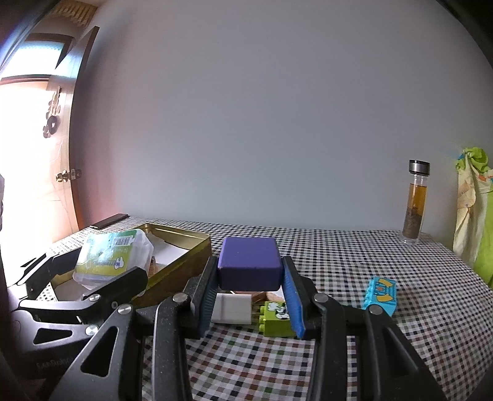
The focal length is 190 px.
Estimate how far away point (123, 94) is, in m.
0.55
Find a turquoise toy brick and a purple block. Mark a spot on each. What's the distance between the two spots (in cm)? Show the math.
Turquoise toy brick: pixel (382, 290), depth ≈ 18.5 cm
Purple block: pixel (250, 265), depth ≈ 10.6 cm
Gap across the image ≈ 18.6 cm
Depth gap = 18.5 - 10.6 = 7.9 cm
Distance = sqrt(gap across the image^2 + depth gap^2) = sqrt(18.6^2 + 7.9^2) = 20.2 cm
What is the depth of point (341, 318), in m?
0.06
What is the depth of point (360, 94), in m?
0.37
